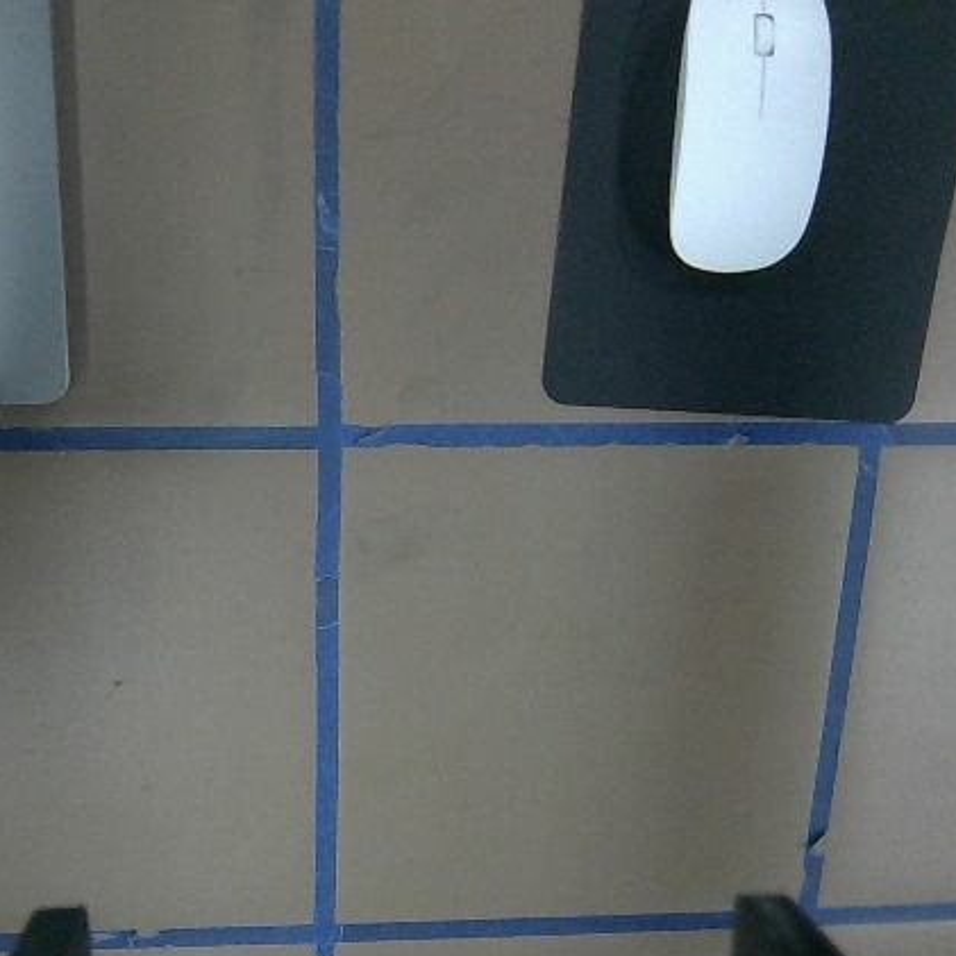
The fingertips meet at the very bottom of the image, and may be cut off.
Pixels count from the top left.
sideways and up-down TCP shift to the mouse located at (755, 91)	right by 0.149 m; up by 0.202 m
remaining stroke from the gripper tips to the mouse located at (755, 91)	0.264 m
